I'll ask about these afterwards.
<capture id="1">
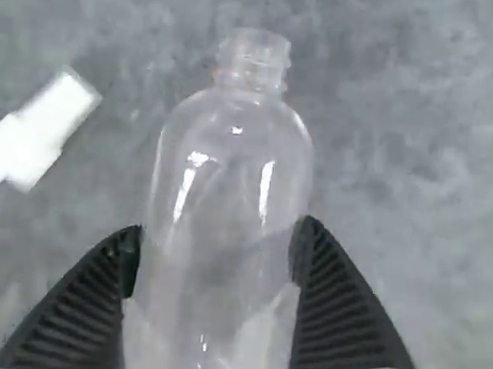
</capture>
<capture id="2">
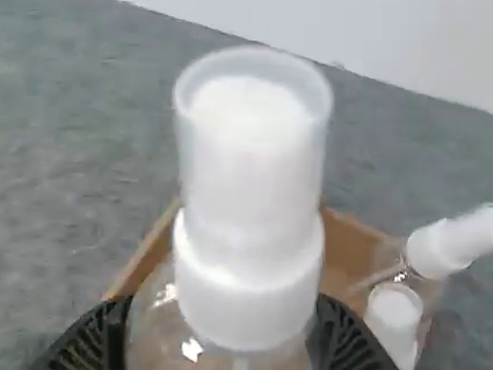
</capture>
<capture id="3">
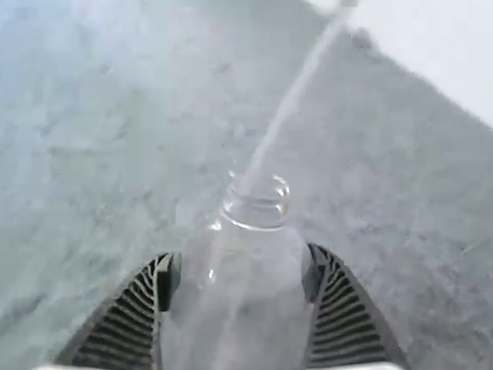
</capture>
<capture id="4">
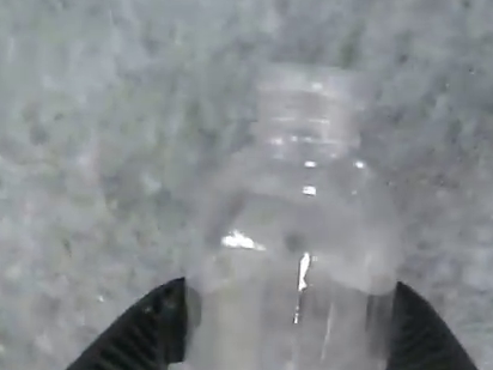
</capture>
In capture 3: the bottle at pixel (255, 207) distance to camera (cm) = 26
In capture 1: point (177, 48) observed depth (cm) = 18
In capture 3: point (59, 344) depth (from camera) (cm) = 20
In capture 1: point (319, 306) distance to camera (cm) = 10
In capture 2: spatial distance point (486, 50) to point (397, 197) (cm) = 18
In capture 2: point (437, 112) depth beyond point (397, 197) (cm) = 8
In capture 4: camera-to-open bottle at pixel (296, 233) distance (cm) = 11
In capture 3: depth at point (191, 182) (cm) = 28
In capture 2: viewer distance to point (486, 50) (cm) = 51
